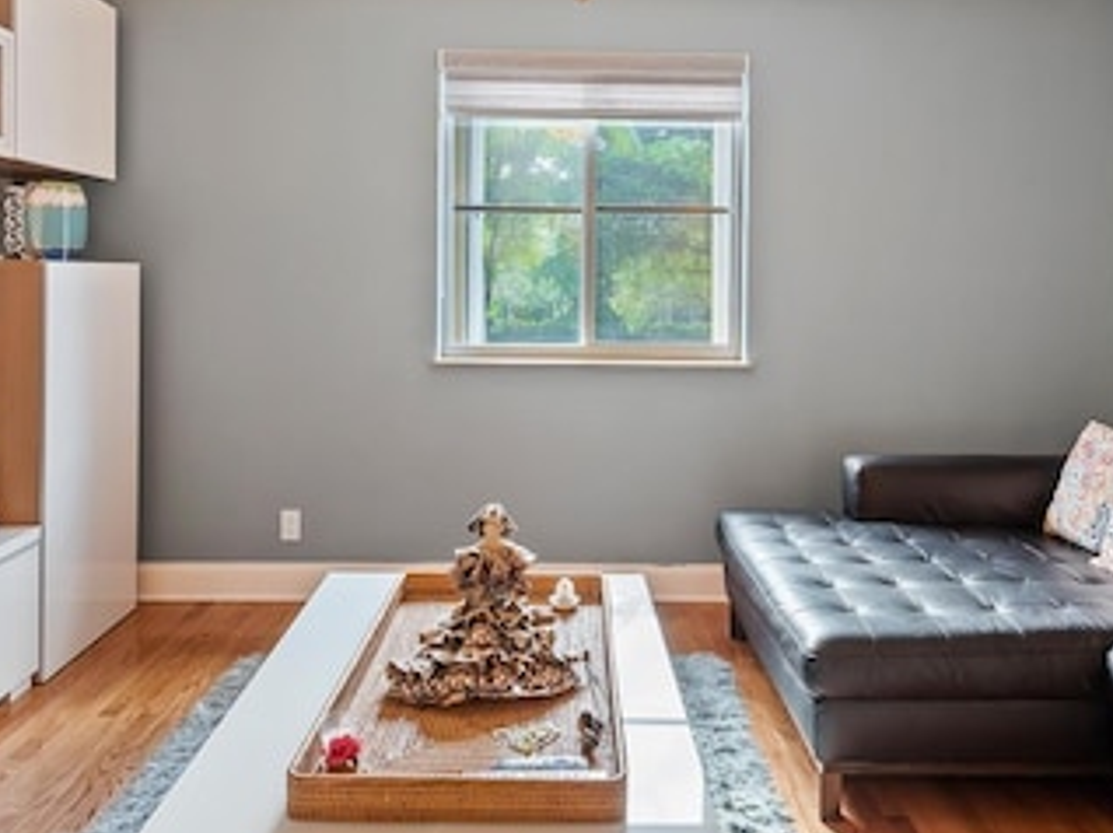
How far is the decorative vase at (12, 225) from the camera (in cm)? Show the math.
Opposite edges: (14, 183), (14, 258)
Real size: about 24.1 cm
Apparent size = 258 - 183 = 75 px
Focal length: about 970 px
Distance = focal length * real size / apparent size = 970 * 24.1 / 75 = 311.7 cm
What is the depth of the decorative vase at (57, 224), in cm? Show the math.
Opposite edges: (57, 180), (57, 259)
Real size: about 25.5 cm
Apparent size = 259 - 180 = 79 px
Distance = focal length * real size / apparent size = 970 * 25.5 / 79 = 313.1 cm
